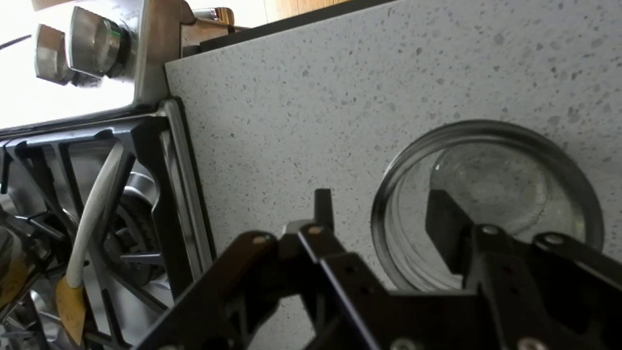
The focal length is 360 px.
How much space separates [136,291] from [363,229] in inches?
10.03

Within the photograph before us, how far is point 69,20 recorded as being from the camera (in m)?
0.304

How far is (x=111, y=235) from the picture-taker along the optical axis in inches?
16.08

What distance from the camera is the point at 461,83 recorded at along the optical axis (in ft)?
0.659

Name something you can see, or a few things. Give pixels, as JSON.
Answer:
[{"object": "glass jar", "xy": [510, 184]}]

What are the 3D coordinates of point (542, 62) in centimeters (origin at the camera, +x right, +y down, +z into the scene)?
(11.5, -5.7, 18.0)

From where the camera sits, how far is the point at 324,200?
0.500 ft

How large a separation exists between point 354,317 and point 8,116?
544mm

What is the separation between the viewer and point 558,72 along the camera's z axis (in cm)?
17.8

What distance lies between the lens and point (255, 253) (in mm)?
110

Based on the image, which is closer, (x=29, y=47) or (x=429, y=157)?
(x=429, y=157)

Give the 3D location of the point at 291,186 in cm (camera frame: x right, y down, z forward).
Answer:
(-1.7, 0.8, 28.1)

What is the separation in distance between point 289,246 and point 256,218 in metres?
0.191

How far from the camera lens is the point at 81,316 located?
0.442m

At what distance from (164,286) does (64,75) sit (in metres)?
0.238

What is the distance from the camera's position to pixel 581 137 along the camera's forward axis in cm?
17.9

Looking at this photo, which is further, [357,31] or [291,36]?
[291,36]
